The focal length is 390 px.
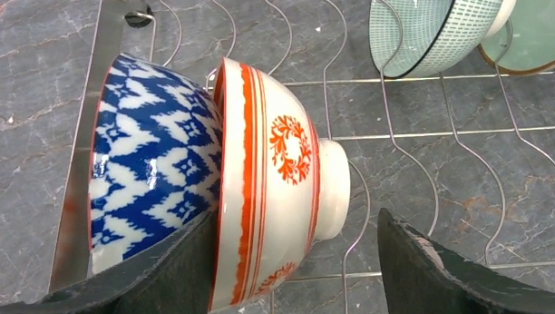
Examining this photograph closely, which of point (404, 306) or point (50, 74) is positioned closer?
point (404, 306)

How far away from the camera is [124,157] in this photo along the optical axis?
11.7 centimetres

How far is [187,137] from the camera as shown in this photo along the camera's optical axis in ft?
0.42

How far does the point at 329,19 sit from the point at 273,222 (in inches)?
9.64

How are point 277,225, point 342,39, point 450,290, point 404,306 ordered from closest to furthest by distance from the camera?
point 450,290 < point 404,306 < point 277,225 < point 342,39

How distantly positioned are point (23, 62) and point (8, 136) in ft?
0.23

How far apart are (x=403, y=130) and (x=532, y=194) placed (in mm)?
99

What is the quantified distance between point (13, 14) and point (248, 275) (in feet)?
1.17

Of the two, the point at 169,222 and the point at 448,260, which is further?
the point at 169,222

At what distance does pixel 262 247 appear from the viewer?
0.14 m

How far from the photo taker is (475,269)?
0.09 m

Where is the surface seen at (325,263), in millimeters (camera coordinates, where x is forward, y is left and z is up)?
(251, -31, -69)

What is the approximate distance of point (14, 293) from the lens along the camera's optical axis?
26.0cm

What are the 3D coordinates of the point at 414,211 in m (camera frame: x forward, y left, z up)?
(0.260, -0.094, -0.037)

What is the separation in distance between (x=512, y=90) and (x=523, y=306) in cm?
28.6

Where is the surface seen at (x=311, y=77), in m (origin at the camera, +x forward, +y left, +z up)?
(0.312, -0.028, 0.063)

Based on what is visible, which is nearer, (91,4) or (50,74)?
(50,74)

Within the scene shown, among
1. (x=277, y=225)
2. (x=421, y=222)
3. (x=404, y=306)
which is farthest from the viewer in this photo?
(x=421, y=222)

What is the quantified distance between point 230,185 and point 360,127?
0.589ft

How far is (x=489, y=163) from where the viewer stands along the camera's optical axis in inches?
10.63

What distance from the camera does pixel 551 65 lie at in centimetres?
20.9

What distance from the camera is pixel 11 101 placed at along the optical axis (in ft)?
1.06

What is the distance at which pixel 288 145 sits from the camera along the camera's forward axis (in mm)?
144
